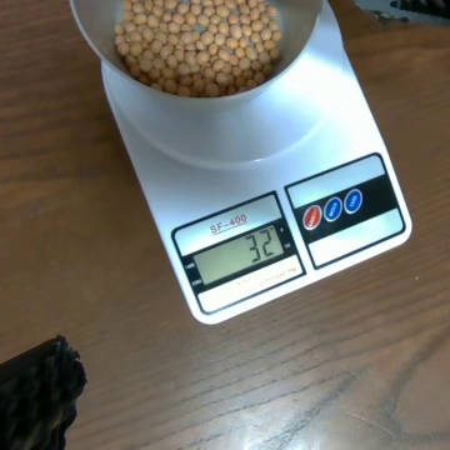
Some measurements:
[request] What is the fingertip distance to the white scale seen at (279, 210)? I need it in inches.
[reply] 6.3 in.
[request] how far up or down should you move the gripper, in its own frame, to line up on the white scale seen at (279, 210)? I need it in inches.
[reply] 1.2 in down.
